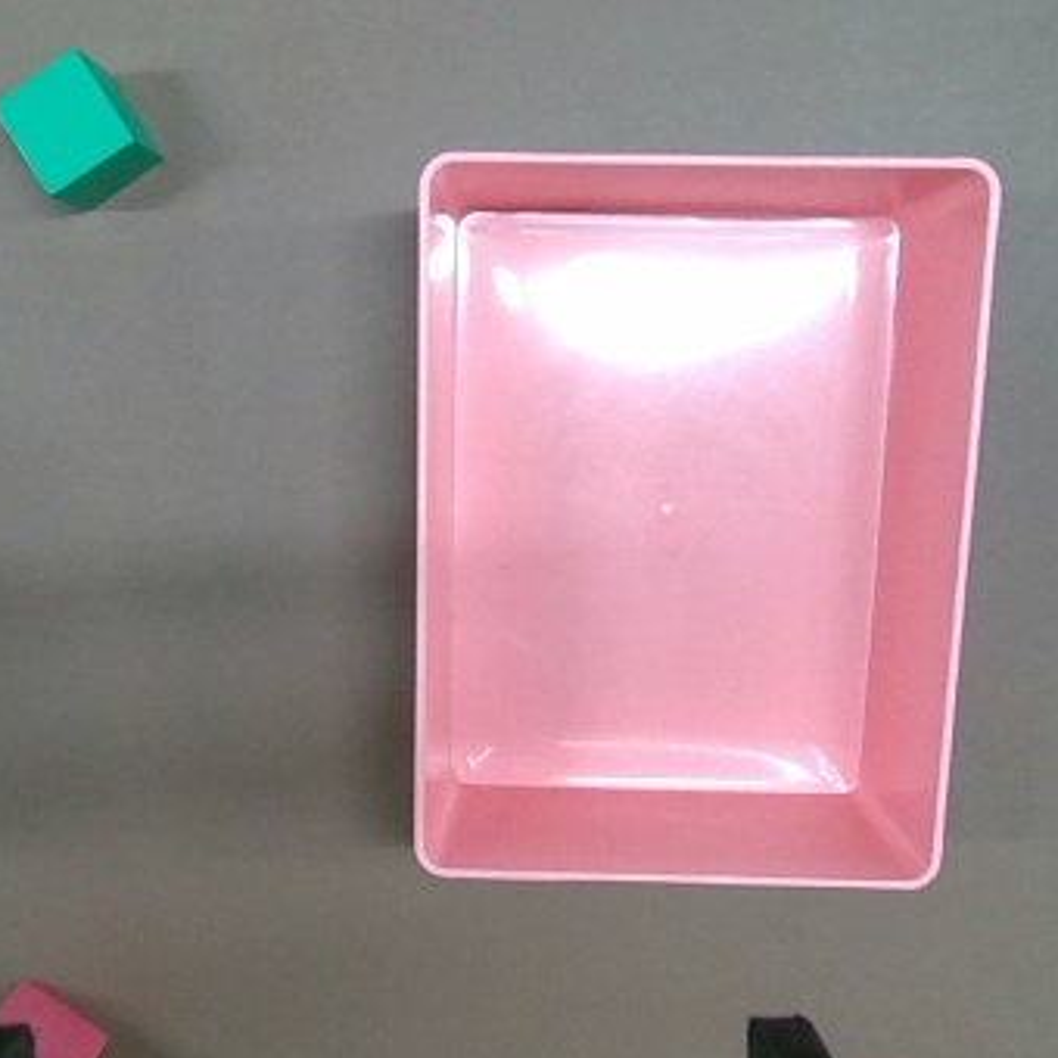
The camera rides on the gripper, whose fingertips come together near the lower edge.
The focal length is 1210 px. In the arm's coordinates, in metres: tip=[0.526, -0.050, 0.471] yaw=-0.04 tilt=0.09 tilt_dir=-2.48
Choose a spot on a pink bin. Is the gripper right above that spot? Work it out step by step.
Pink bin: pixel (963, 502)
Where the gripper would land: (504, 557)
Error right in the picture ≈ 0.203 m
Error up in the picture ≈ 0.037 m
Picture right, in the arm's axes = (cos(yaw), sin(yaw)) = (cos(-0.04), sin(-0.04)) = (0.999, -0.040)
Picture up, in the arm's axes = (-sin(yaw), cos(yaw)) = (0.040, 0.999)
Move = error right · picture right + error up · picture up = 0.203 · (0.999, -0.040) + 0.037 · (0.040, 0.999) = (0.204, 0.029) m
Goal = tip + move = (0.526, -0.050) + (0.204, 0.029) = (0.730, -0.021) m
Length of the move = √(0.204² + 0.029²) = 0.206 m
Lined up (within 0.02 m)? 0.206 ≥ 0.02, so no
